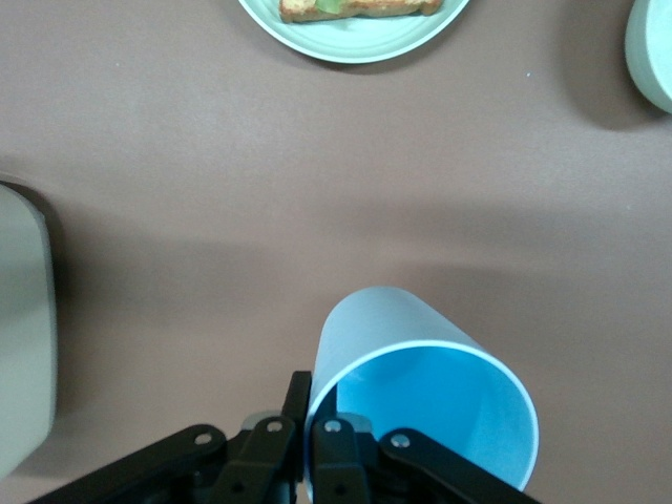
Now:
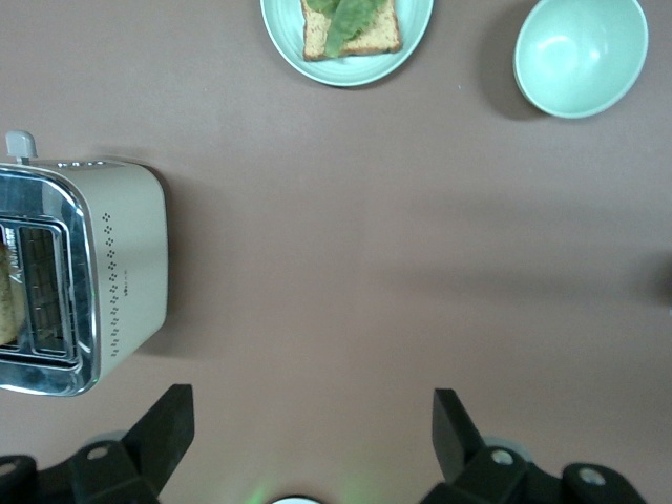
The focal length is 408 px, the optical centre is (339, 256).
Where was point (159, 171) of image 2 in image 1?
[40, 194]
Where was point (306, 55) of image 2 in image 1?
[284, 9]
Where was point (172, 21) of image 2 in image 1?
out of view
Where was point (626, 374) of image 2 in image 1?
out of view
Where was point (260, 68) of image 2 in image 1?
[209, 33]
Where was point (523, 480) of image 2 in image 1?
on the gripper
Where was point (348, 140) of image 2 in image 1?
[349, 153]
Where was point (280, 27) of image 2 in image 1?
out of view
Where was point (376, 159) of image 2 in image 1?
[393, 184]
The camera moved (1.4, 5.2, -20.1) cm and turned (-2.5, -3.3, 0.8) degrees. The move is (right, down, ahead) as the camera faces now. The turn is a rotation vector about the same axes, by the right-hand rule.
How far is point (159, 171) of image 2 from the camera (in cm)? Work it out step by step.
In image 1: (40, 194)
Lens distortion: small
Without the rotation = (40, 194) rotated by (2.5, 3.3, -0.8) degrees = (72, 182)
Shift in x = 72 - 159 = -87 px
Pixels from centre = 72 - 339 = -267 px
Depth = (focal length * move right - pixels from centre * move ahead) / shift = (408 * 1.4 - (-267) * (-20.1)) / (-87) = (571.2 - 5366.7) / (-87) = -4795.5 / (-87) = 55.1 cm
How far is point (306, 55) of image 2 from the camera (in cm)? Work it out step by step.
In image 1: (284, 9)
Lens distortion: small
Without the rotation = (284, 9) rotated by (2.5, 3.3, -0.8) degrees = (303, -14)
Shift in y = -14 - 55 = -69 px
Pixels from centre = -14 - 256 = -270 px
Depth = (focal length * move down - pixels from centre * move ahead) / shift = (408 * 5.2 - (-270) * (-20.1)) / (-69) = (2121.6 - 5427) / (-69) = -3305.4 / (-69) = 47.9 cm
